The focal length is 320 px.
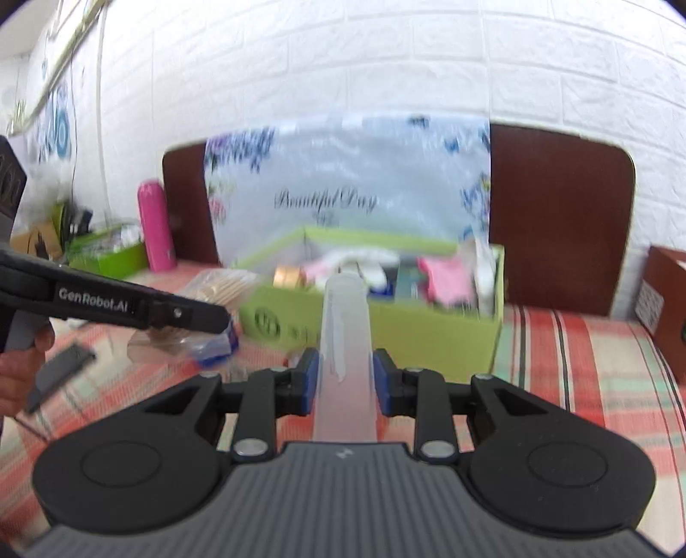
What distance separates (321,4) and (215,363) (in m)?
0.534

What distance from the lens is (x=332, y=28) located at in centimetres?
37.4

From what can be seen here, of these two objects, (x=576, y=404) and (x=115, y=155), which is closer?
(x=576, y=404)

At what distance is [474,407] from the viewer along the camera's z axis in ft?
0.267

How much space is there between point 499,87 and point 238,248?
0.509 metres

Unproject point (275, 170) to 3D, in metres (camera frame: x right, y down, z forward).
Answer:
(-0.109, -0.170, 0.480)

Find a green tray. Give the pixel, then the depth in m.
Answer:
[107,258], 0.528 m

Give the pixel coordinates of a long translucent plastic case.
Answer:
[345, 317]

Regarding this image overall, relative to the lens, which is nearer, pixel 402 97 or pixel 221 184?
pixel 402 97

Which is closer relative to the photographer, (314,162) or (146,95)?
(314,162)

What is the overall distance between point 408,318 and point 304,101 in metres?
0.377

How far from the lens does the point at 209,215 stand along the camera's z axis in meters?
0.577

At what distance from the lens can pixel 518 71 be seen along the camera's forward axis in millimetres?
305

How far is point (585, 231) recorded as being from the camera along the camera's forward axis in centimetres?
32.5

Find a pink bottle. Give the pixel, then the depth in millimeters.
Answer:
[154,225], 576 millimeters

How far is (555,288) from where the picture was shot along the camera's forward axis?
1.209 ft

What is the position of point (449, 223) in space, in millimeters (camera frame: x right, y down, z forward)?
(141, -72, 404)

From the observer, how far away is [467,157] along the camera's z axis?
36.2 centimetres

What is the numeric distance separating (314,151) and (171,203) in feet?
1.258

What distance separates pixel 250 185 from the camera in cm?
50.8
